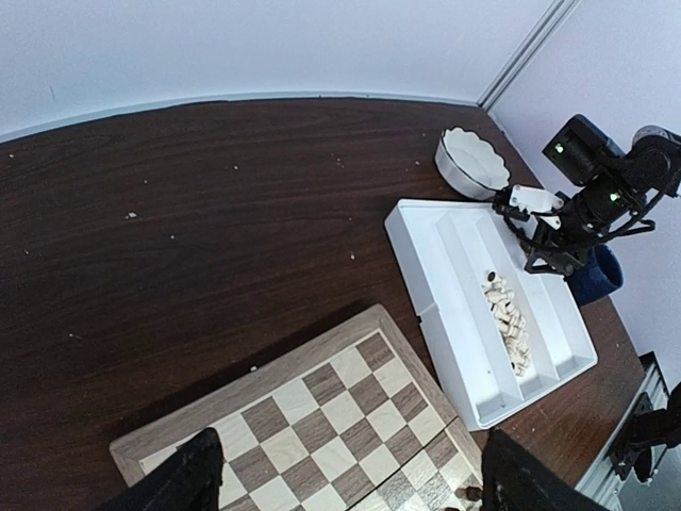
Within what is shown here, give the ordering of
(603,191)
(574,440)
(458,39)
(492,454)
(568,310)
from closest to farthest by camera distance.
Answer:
(492,454)
(603,191)
(574,440)
(568,310)
(458,39)

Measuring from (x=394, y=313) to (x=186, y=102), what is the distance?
1.317 ft

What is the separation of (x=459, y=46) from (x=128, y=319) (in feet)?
2.301

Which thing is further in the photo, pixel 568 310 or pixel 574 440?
pixel 568 310

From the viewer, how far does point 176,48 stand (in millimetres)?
371

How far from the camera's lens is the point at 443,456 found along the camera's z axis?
0.303 m

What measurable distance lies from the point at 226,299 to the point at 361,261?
0.521ft

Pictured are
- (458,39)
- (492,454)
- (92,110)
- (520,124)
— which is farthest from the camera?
(520,124)

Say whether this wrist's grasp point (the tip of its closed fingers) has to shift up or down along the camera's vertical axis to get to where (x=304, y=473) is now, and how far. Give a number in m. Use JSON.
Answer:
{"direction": "down", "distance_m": 0.115}

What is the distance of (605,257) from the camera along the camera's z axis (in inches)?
20.05

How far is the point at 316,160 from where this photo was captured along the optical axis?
1.521 ft

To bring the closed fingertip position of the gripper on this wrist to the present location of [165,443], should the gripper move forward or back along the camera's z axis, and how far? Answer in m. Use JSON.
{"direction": "forward", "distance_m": 0.136}

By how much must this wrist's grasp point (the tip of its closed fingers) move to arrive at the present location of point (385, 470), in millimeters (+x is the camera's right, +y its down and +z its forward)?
(31, 126, 187)

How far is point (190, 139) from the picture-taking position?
407 mm

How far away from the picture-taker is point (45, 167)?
12.23 inches

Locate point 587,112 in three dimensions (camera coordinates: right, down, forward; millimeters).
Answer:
(501, -324, 590)

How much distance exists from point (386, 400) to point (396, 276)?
154mm

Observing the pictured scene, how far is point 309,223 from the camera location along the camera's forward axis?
409 mm

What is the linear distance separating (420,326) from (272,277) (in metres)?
0.172

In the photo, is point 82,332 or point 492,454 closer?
point 492,454

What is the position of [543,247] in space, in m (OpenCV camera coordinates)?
(0.249, -0.024, 0.414)

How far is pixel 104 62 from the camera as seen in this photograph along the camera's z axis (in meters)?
0.329

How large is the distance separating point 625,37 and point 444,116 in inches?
17.06

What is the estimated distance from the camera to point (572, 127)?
0.324 meters

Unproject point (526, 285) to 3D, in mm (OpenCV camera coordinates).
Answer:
(266, 29, 494)

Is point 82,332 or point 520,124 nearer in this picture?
point 82,332

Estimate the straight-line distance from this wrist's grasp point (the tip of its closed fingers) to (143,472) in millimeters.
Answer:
224
